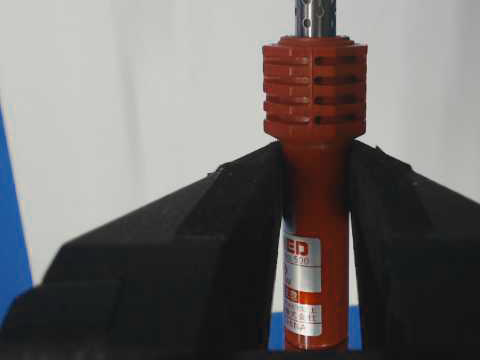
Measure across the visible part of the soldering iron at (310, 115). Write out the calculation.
Physical size ≈ 2.4 cm
Edges: (265, 115), (365, 115)
Size in pixels = 365 − 265 = 100 px
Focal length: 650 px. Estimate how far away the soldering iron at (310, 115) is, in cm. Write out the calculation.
Distance from the camera = focal length × physical size ÷ size in pixels = 650 × 2.4 ÷ 100 = 15.6 cm
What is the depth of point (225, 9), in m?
0.27
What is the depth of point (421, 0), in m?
0.28
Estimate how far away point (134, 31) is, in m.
0.26
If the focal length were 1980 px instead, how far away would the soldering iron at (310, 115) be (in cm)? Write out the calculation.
Distance from the camera = focal length × physical size ÷ size in pixels = 1980 × 2.4 ÷ 100 = 47.5 cm
